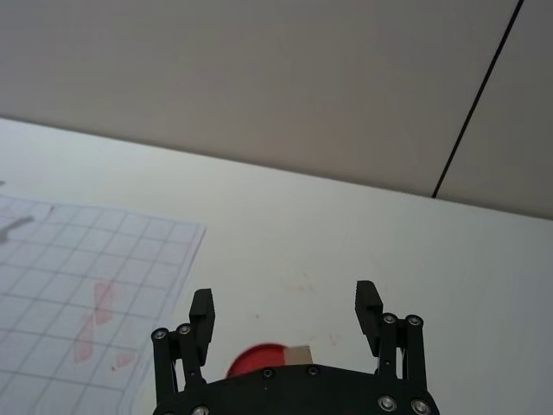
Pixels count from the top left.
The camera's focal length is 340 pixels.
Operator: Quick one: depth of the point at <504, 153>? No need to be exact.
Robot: Approximately 15 inches.
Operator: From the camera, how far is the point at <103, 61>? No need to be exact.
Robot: Approximately 17 inches.
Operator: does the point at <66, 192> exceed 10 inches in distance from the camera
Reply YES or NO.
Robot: YES.
